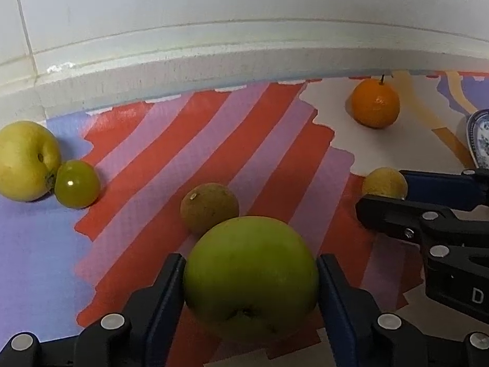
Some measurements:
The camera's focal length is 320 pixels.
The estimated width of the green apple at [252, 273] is four centimetres.
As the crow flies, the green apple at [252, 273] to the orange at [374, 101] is eighteen centimetres.
